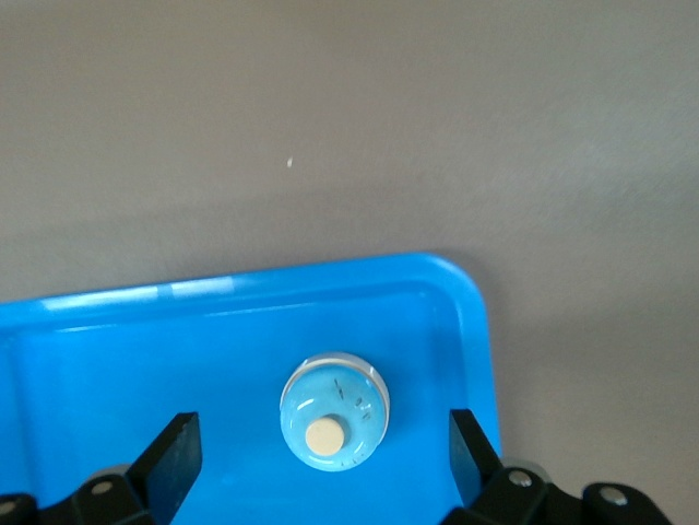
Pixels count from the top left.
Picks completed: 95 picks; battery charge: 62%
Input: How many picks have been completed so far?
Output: 95 picks
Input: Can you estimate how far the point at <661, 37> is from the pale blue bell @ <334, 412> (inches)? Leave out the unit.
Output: 10.4
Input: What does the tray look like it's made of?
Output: Shiny plastic
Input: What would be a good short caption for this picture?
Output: Gripper above a domed object in a tray
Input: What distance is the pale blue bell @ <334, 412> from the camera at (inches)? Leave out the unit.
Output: 8.6
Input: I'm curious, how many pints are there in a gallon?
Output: There are 8 pints in a gallon.
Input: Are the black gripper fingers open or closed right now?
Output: Open
